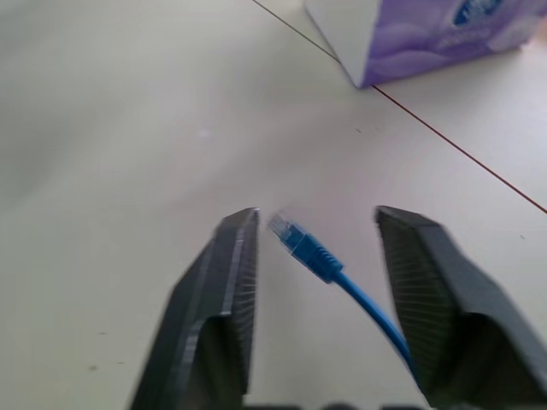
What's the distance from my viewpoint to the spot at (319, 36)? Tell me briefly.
Around 24.0 centimeters.

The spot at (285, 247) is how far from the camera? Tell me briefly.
About 13.6 centimeters.

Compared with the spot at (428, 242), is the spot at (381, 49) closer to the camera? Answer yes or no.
no

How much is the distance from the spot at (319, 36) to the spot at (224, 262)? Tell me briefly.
Roughly 22.0 centimeters.

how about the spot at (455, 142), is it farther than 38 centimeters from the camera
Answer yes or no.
no

